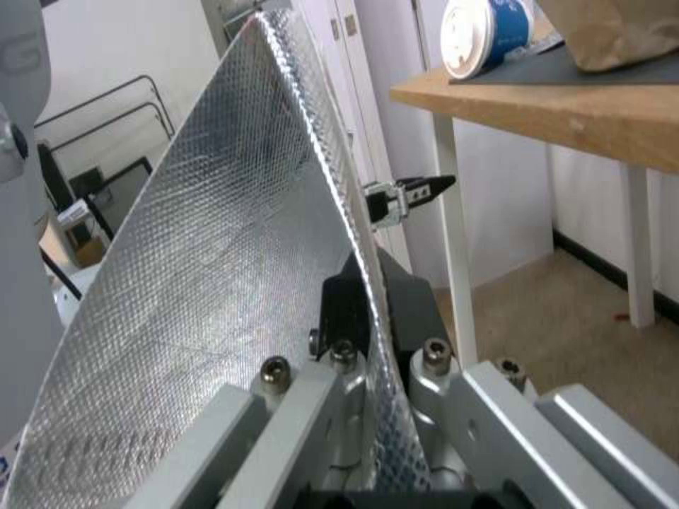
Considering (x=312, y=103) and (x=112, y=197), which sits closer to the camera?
(x=312, y=103)

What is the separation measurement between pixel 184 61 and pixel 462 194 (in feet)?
8.611

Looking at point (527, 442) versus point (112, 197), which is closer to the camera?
point (527, 442)

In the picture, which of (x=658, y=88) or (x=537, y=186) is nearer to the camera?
(x=658, y=88)

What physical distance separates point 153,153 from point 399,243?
2.548 metres

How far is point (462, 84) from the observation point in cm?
46.2

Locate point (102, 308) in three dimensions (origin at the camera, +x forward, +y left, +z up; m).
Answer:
(0.158, 0.111, -0.018)

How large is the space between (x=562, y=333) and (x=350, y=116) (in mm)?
849

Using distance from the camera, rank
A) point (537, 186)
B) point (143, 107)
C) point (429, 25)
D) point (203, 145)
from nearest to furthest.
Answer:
point (203, 145), point (429, 25), point (537, 186), point (143, 107)

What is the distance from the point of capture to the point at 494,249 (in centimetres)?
137.0

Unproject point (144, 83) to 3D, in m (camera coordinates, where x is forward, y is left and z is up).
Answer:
(2.837, 1.638, 1.098)

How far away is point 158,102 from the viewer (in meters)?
2.877

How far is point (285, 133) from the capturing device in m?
0.151

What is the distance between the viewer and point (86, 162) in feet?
9.158

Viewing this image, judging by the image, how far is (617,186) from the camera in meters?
1.030

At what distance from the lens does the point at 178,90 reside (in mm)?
2916

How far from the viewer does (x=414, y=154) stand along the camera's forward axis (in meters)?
1.277

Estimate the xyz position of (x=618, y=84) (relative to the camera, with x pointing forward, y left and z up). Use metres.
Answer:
(0.220, -0.182, 0.085)

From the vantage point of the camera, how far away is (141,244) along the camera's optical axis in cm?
15.9

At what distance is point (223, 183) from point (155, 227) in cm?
3.5

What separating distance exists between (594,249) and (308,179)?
138.9 cm

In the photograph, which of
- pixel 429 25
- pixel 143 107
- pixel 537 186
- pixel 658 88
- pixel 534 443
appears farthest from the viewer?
pixel 143 107

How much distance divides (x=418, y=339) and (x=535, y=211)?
4.761ft
